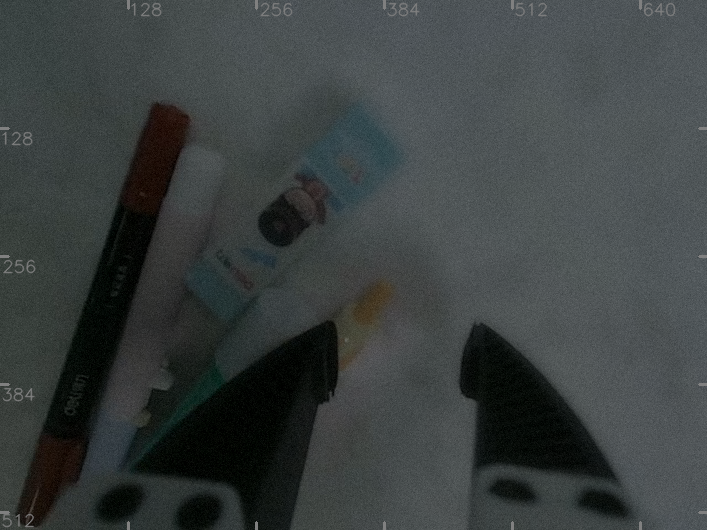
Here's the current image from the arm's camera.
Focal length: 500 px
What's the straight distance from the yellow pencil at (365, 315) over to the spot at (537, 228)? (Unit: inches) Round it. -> about 2 inches
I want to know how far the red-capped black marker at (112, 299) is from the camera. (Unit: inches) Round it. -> about 6 inches
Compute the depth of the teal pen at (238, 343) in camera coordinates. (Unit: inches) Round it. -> about 6 inches
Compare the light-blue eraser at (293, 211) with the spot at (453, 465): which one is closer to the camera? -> the light-blue eraser at (293, 211)
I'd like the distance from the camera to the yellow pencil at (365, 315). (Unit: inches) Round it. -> about 6 inches
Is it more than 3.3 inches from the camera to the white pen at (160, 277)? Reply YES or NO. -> YES
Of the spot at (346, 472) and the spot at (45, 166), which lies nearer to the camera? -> the spot at (45, 166)
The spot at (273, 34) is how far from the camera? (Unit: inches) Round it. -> about 5 inches
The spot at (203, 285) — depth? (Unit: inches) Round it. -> about 6 inches
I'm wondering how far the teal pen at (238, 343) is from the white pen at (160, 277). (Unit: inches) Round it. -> about 1 inch
